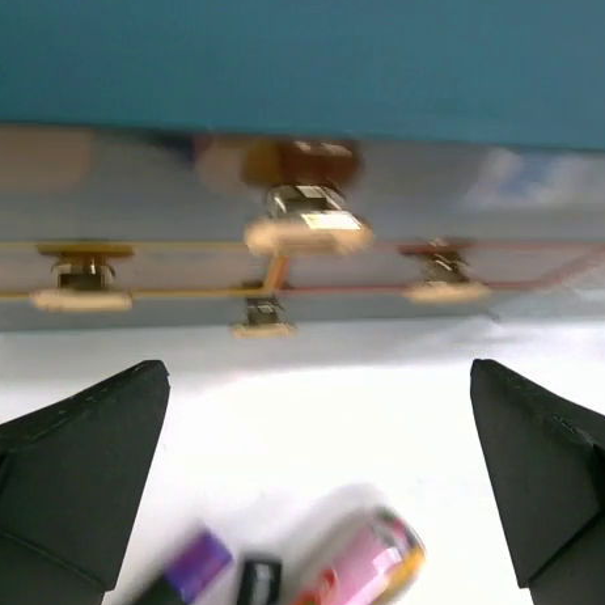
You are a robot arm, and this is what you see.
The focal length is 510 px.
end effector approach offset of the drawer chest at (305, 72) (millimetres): 60
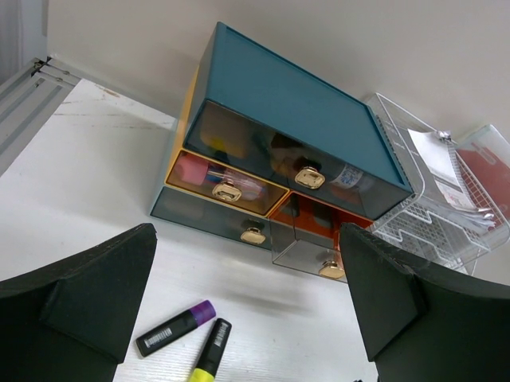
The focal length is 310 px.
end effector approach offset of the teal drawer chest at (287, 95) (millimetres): 312
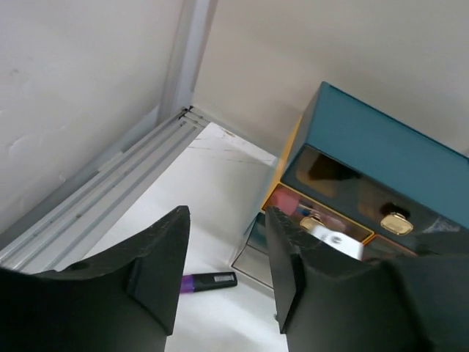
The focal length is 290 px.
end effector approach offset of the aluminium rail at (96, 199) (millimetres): 207
